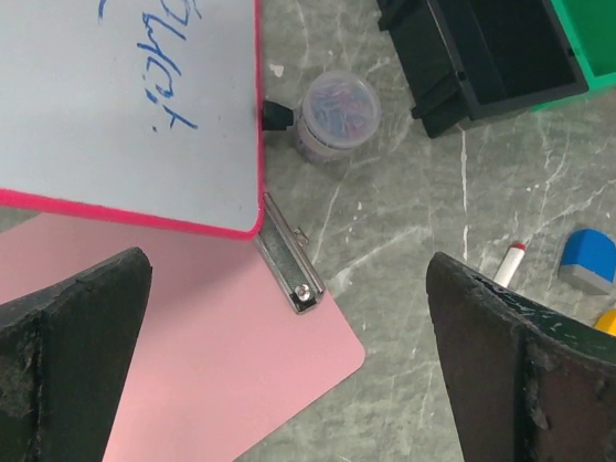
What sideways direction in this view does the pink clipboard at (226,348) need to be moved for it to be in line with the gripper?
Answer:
Right.
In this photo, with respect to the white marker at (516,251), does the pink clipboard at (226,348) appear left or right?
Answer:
Left.
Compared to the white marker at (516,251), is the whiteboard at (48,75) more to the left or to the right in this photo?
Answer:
Left.
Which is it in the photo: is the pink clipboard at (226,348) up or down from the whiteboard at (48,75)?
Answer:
Down.
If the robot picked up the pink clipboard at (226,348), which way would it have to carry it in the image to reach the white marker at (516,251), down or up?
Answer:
Up.
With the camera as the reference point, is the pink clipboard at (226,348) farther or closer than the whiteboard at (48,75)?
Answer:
Farther.
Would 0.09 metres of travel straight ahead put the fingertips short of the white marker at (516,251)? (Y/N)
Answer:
Y.
